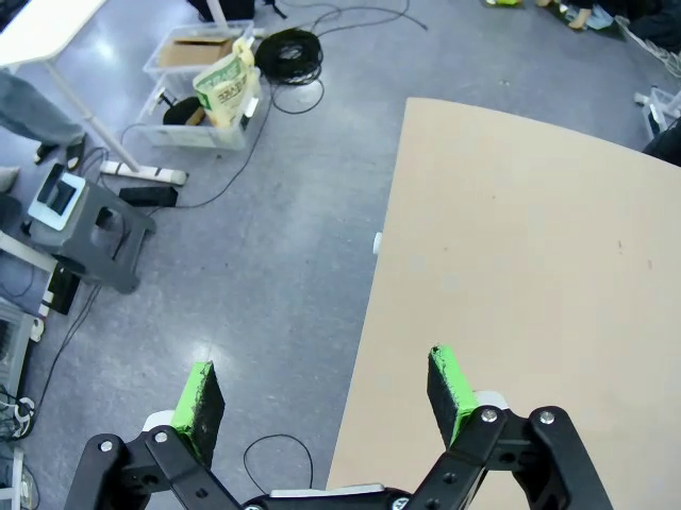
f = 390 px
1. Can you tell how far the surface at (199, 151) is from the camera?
Depth: 63.9 in.
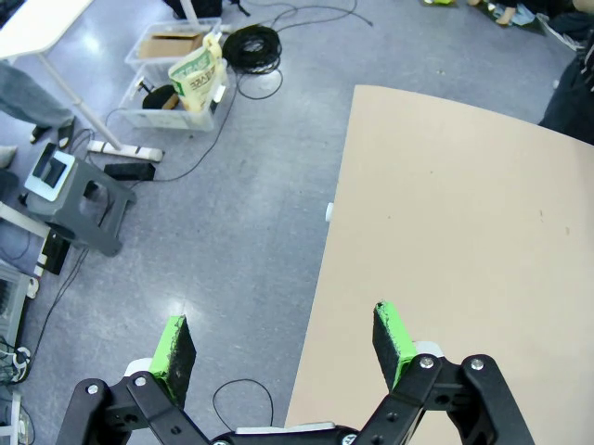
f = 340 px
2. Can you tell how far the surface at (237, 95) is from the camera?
Depth: 65.0 in.
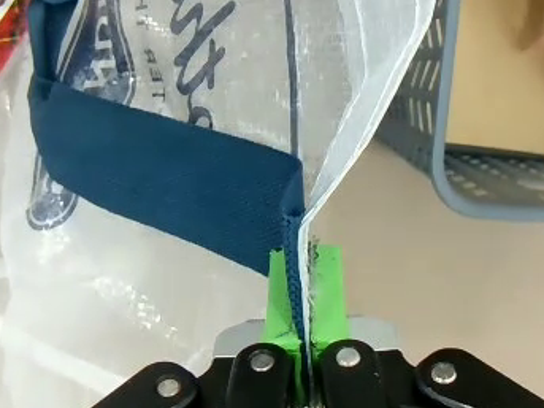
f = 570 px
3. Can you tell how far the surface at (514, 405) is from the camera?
Depth: 3.4 in.
